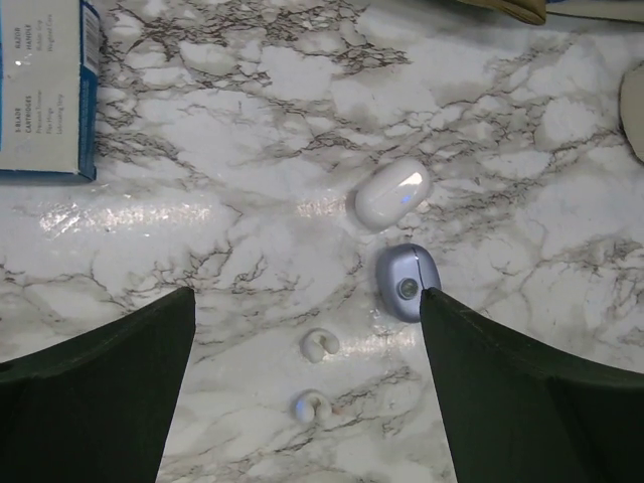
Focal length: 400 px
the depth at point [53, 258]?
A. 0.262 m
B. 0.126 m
A

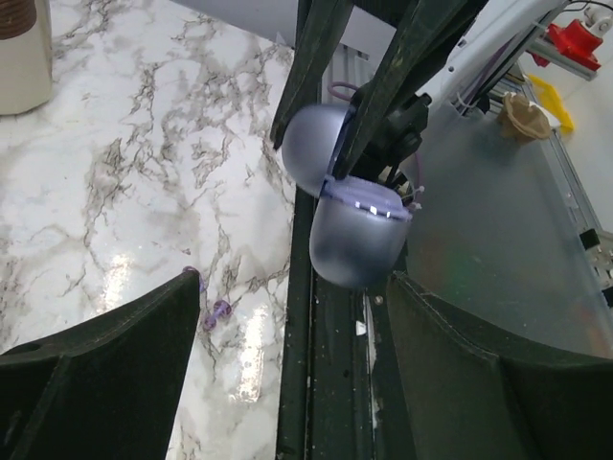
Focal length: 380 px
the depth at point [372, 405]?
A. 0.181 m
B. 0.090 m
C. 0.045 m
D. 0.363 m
D

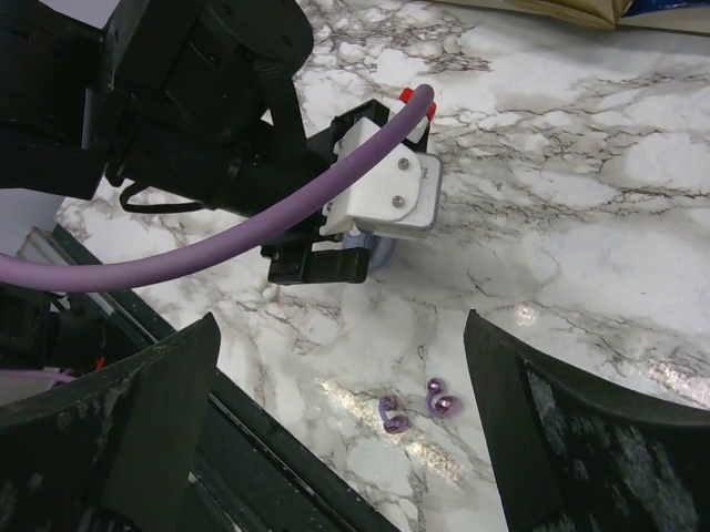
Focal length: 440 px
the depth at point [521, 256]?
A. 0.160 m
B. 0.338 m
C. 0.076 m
B

